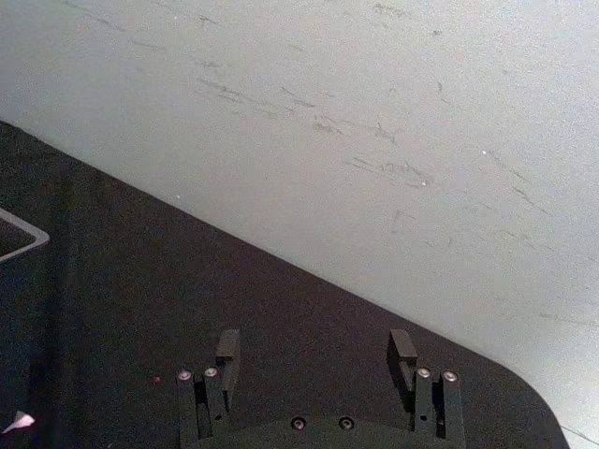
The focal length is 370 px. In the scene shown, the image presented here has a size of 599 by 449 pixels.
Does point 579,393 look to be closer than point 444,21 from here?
No

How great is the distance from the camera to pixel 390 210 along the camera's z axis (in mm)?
401

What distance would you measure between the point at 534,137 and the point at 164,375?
37.7 centimetres

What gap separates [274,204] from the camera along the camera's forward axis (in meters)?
0.437

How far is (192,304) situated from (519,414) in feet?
1.079

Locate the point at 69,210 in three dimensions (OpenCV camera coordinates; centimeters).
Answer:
(-23.9, -1.6, 38.5)

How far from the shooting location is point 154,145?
1.491ft

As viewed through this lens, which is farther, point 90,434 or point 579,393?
point 579,393

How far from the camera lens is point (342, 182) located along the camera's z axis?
405 millimetres

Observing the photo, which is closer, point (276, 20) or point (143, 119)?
point (276, 20)

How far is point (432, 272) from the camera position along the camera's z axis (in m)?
0.412

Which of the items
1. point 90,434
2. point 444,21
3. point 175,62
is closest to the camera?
point 90,434

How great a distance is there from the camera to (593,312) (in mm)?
381

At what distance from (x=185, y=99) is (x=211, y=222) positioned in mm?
150

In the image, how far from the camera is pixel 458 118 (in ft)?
1.153

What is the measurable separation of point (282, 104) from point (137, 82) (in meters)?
0.181

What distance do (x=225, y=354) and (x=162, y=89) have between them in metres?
0.374

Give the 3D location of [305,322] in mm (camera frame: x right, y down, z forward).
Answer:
(8, 96, 362)

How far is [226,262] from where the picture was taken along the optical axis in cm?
40.1

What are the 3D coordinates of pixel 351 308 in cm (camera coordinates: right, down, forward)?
(6.0, 9.2, 40.7)

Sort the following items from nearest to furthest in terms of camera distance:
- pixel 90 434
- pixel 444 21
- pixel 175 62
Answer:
pixel 90 434 < pixel 444 21 < pixel 175 62

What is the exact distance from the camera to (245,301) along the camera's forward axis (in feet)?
1.176

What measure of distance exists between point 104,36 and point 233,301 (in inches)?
13.48
